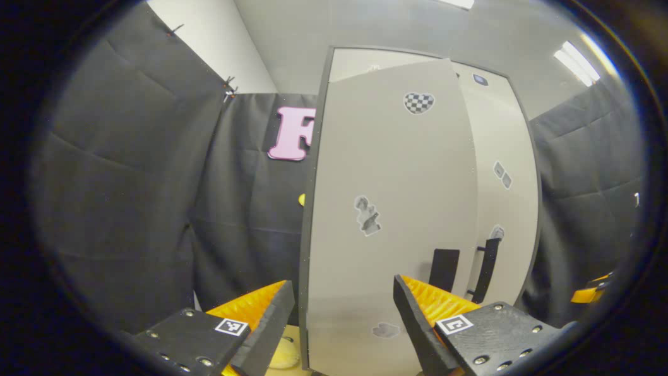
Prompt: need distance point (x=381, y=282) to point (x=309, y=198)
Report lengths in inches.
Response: 7.7 in

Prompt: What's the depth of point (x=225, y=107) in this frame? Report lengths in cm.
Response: 94.0 cm

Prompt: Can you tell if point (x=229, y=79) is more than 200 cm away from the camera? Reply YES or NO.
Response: NO

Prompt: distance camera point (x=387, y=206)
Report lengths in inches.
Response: 10.4 in

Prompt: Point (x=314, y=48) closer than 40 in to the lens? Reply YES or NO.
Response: NO

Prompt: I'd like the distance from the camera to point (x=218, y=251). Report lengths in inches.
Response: 29.3 in

